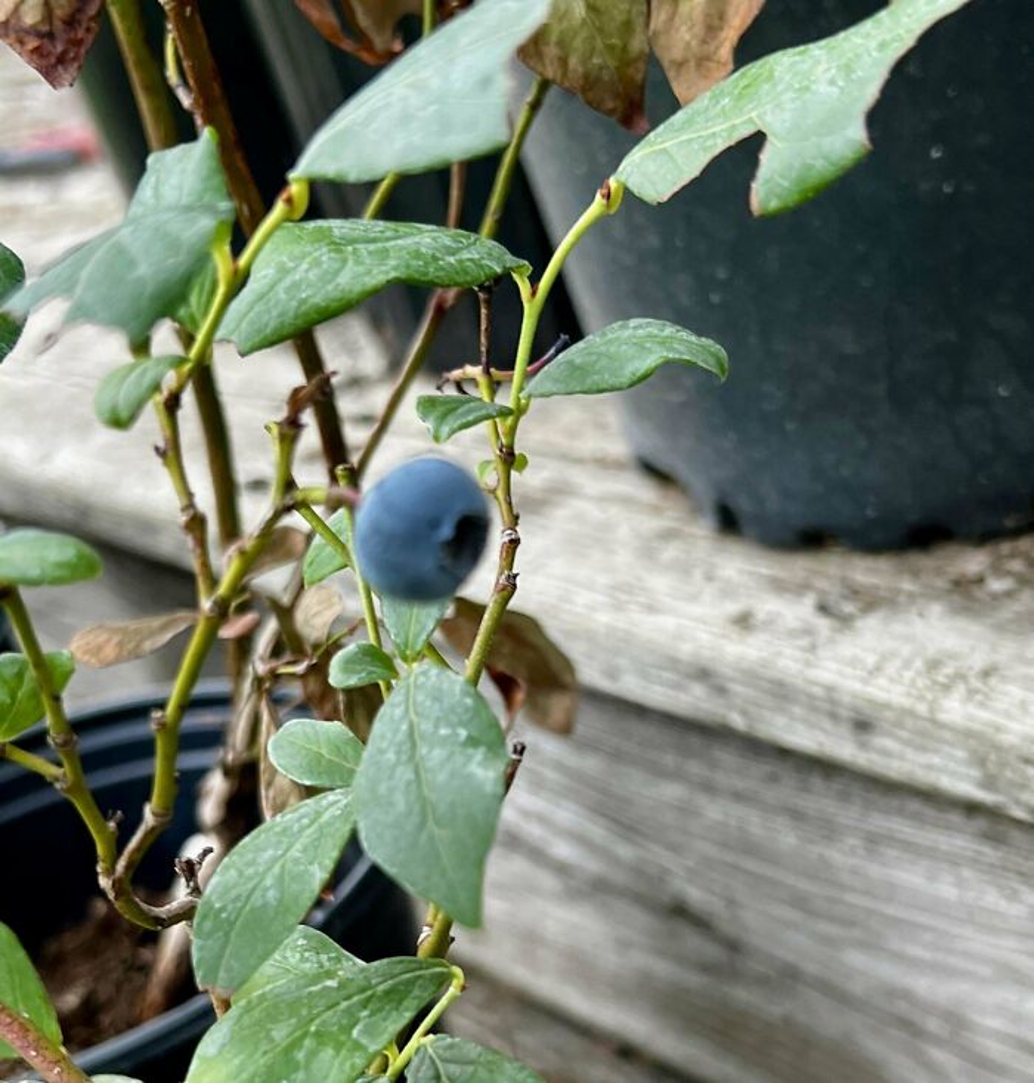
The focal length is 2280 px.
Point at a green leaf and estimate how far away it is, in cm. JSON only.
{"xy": [349, 272], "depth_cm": 20.1}
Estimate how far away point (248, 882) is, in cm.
21.0
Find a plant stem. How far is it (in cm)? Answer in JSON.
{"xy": [189, 680], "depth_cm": 27.0}
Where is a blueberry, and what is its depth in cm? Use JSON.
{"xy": [421, 531], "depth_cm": 19.1}
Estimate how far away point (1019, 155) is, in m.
0.30
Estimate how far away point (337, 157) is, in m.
0.18
